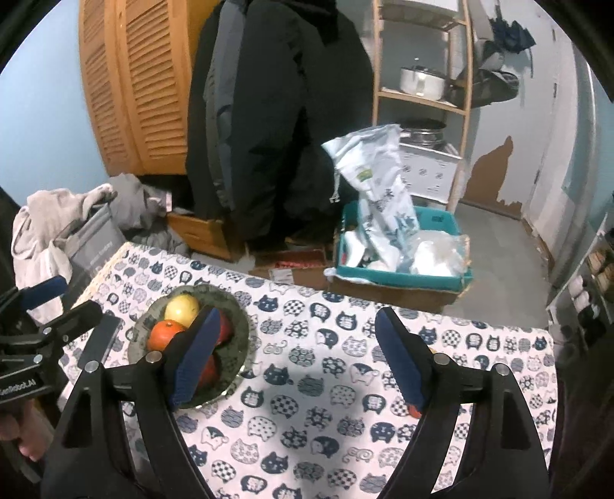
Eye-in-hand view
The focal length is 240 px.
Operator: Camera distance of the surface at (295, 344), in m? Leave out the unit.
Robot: 0.357
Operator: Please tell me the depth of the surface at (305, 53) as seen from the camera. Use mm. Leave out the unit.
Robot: 425
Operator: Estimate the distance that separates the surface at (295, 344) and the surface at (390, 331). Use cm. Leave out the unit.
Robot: 29.2
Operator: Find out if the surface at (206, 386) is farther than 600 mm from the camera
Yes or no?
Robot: No.
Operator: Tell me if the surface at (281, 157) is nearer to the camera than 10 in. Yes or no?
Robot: No.
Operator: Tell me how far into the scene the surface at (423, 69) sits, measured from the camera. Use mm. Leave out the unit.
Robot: 482
